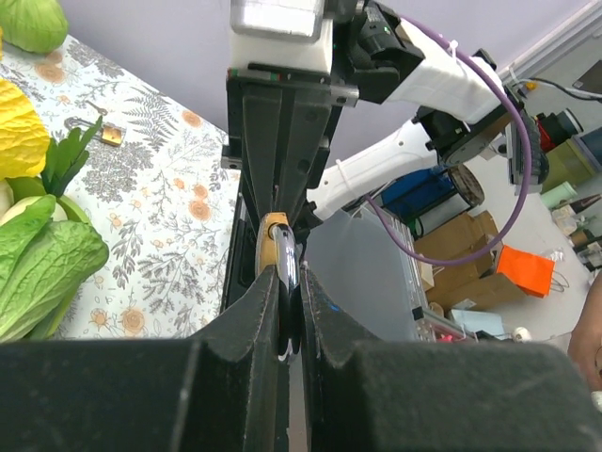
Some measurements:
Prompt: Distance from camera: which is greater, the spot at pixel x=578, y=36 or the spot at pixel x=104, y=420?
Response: the spot at pixel x=578, y=36

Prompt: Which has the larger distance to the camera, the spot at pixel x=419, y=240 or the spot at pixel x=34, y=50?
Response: the spot at pixel x=419, y=240

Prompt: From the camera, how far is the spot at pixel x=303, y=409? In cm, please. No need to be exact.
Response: around 55 centimeters

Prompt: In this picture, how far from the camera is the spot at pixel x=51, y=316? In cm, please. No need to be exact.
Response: around 31 centimeters

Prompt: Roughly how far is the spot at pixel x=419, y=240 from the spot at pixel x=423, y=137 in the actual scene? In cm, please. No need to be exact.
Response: around 218 centimeters

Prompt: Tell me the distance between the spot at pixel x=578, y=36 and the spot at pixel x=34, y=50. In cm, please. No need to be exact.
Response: around 88 centimeters

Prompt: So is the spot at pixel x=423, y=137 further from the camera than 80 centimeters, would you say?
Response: nope

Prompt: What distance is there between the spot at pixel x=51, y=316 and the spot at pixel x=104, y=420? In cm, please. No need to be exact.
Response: around 35 centimeters

